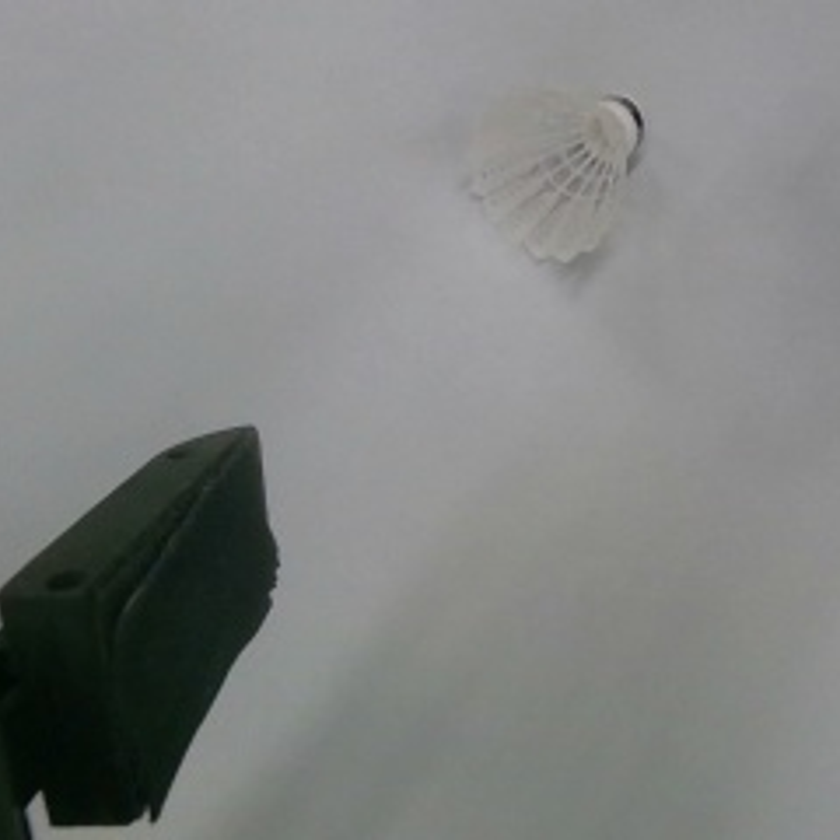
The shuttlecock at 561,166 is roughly 6.5 cm across.
